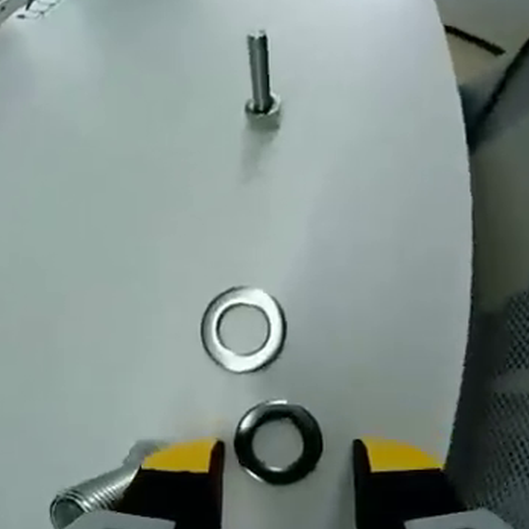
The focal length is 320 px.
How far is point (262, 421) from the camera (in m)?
0.131
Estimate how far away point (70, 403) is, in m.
0.134
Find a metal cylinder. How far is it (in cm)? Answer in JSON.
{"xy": [257, 43], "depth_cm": 11.4}
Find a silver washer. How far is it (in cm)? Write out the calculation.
Position in the image: (237, 362)
Edge pixels: (243, 288), (243, 373)
Size in pixels = 373 - 288 = 85 px
Real size ≈ 3.8 cm
Distance from the camera = focal length × real size / size in pixels = 320 × 3.8 / 85 = 14.3 cm
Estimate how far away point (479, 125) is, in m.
0.181
